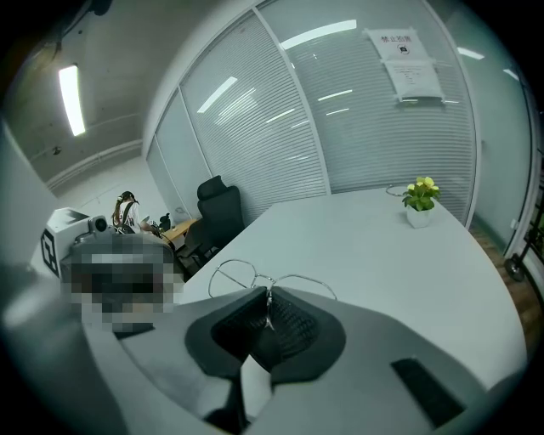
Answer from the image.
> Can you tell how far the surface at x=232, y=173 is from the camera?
about 110.4 centimetres
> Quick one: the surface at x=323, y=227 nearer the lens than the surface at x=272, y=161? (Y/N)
Y
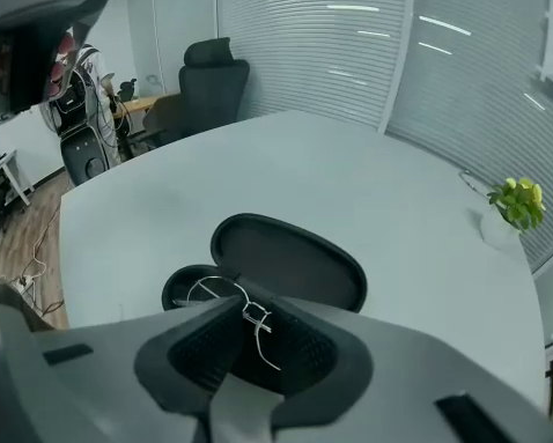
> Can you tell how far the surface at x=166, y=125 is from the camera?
about 91.4 centimetres
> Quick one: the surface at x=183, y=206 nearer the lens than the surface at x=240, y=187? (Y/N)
Y
